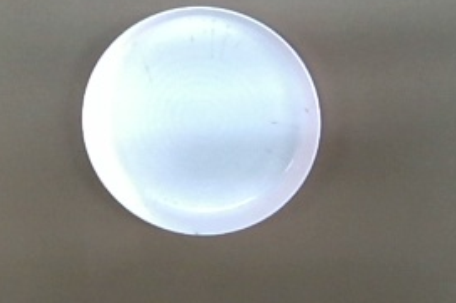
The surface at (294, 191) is 0.018 meters above the tabletop.
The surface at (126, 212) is 0.000 meters above the tabletop.
